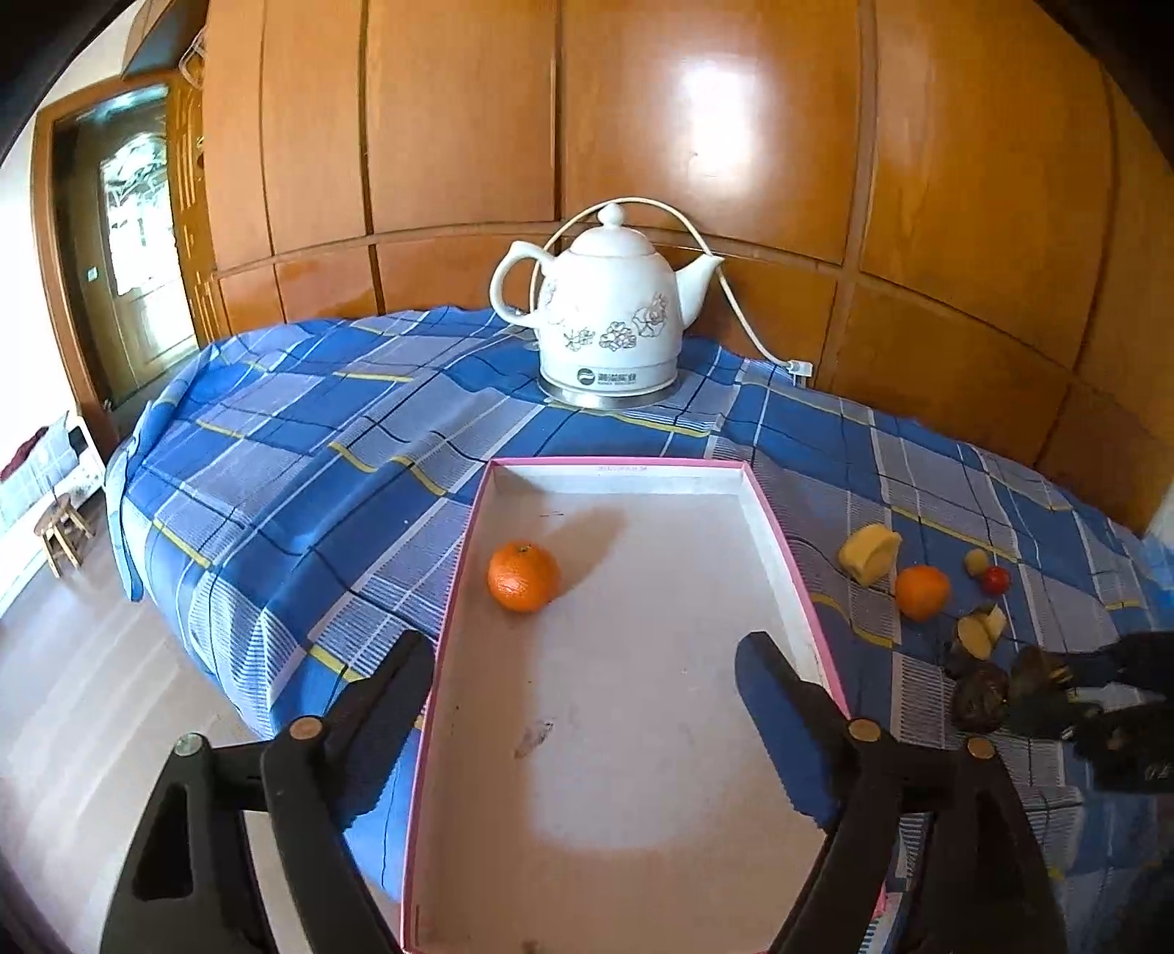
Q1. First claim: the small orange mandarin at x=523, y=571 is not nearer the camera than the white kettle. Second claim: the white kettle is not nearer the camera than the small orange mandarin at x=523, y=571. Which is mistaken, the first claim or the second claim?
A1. the first claim

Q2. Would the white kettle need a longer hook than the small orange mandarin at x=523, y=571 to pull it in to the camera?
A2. yes

